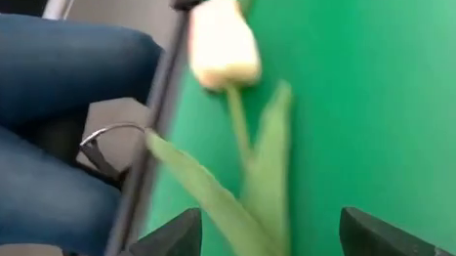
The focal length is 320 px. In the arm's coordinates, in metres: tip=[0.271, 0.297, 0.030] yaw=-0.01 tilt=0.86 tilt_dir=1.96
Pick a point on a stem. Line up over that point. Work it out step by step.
Stem: pixel (236, 106)
Spot straight below the gripper: (297, 235)
Error right in the picture ≈ -0.028 m
Error up in the picture ≈ 0.070 m
Picture right, in the arm's axes = (cos(yaw), sin(yaw)) = (cos(-0.01), sin(-0.01)) = (1.000, -0.010)
Picture up, in the arm's axes = (-sin(yaw), cos(yaw)) = (0.010, 1.000)
Move = error right × picture right + error up × picture up = -0.028 × (1.000, -0.010) + 0.070 × (0.010, 1.000) = (-0.027, 0.070) m
Target = tip + move = (0.271, 0.297) + (-0.027, 0.070) = (0.244, 0.367) m
Distance to move = √((-0.027)² + 0.070²) = 0.075 m
Lined up before moving (within 0.02 m)? 0.075 ≥ 0.02, so no
